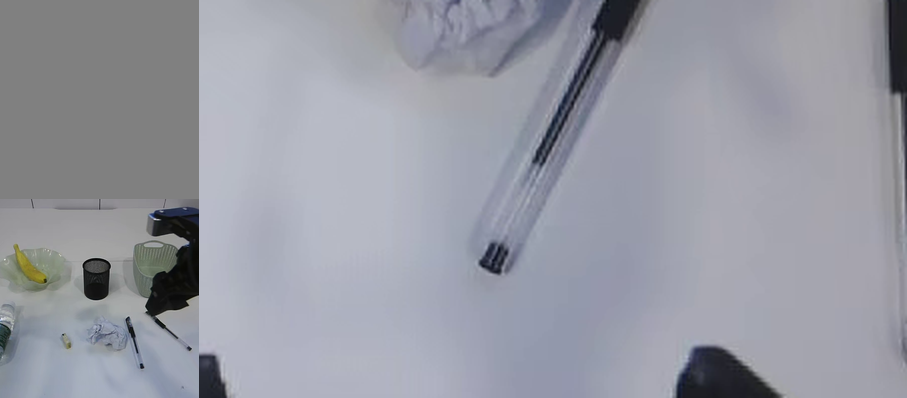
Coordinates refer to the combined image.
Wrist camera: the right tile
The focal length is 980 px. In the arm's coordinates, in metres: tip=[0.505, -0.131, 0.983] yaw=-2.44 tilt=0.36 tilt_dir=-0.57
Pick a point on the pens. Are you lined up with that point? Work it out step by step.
Pens: pixel (597, 61)
Going straight down, the gripper lands at: (500, 201)
Error right in the image ≈ 0.030 m
Error up in the image ≈ 0.045 m
Image right, in the arm's axes = (cos(yaw), sin(yaw)) = (cos(-2.44), sin(-2.44)) = (-0.764, -0.645)
Image up, in the arm's axes = (-sin(yaw), cos(yaw)) = (0.645, -0.764)
Move = error right × image right + error up × image up = 0.030 × (-0.764, -0.645) + 0.045 × (0.645, -0.764) = (0.006, -0.054) m
Goal = tip + move = (0.505, -0.131) + (0.006, -0.054) = (0.511, -0.185) m
Length of the move = √(0.006² + (-0.054)²) = 0.054 m
Lined up (within 0.02 m)? 0.054 ≥ 0.02, so no
